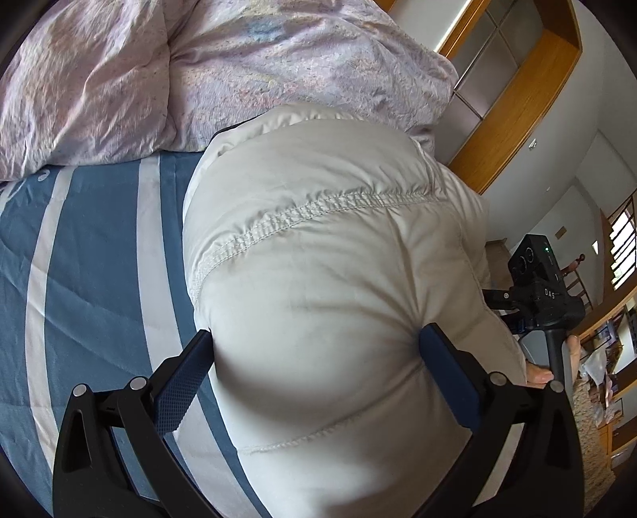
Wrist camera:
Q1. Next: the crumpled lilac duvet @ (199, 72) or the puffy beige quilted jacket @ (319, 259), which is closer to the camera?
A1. The puffy beige quilted jacket is in front.

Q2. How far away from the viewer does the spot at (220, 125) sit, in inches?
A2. Estimated at 10.9 inches.

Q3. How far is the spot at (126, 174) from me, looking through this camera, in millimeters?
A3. That's 221 millimeters.

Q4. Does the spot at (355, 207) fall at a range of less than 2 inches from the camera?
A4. no

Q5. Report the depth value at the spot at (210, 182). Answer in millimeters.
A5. Around 142 millimeters.

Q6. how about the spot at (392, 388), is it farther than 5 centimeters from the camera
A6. yes

